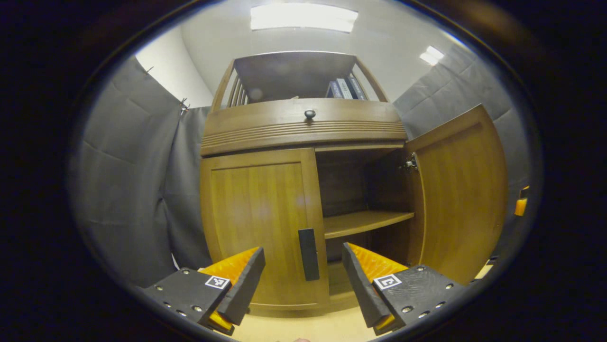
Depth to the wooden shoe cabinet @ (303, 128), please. 360 mm.
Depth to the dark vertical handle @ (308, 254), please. 298 mm.
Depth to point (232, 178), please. 319 mm.
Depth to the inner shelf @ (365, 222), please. 396 mm.
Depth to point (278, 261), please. 303 mm.
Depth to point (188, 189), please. 836 mm.
